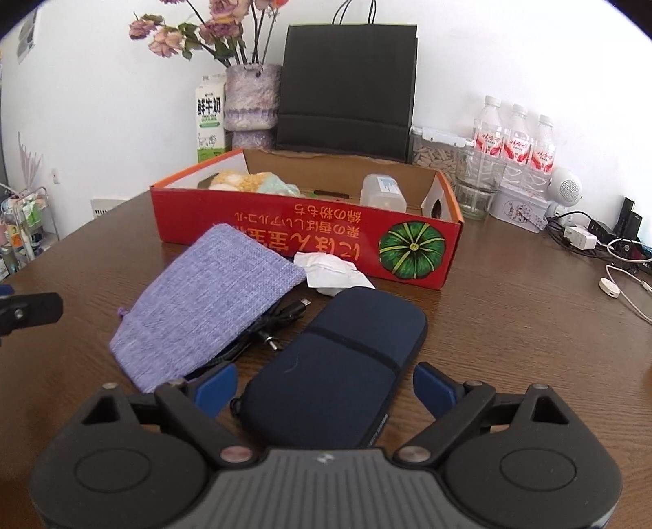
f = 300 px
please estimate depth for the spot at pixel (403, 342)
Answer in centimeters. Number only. 18.2
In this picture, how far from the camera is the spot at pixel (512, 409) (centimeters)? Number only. 7.9
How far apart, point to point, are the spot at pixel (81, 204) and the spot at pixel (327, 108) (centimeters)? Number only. 127.1
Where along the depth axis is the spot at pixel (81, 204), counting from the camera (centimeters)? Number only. 102.6
